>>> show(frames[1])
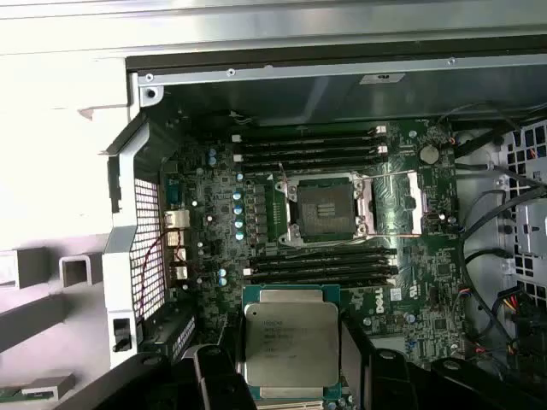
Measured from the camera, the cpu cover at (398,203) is 14.1 inches away.
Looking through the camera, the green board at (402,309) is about 14.1 inches away.
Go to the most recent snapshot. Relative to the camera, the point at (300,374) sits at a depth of 6.0 inches.
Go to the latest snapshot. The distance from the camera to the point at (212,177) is 13.9 inches.
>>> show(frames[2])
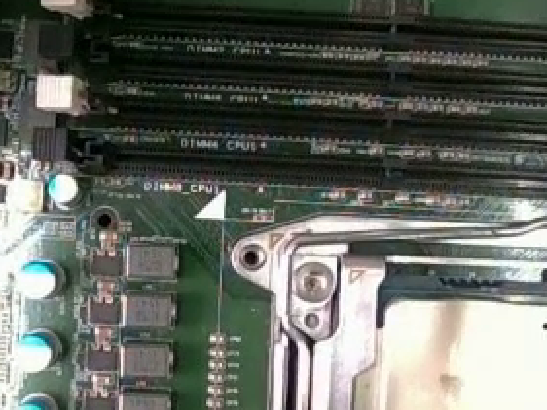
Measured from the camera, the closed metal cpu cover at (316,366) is 6.4 inches away.
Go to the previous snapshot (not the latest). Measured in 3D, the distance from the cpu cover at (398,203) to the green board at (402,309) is 4.4 inches.
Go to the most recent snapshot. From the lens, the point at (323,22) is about 6.8 inches away.
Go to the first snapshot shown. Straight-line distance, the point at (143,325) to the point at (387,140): 11.3 inches.
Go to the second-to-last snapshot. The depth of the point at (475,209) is 14.7 inches.
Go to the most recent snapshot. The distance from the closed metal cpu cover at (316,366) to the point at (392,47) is 2.8 inches.
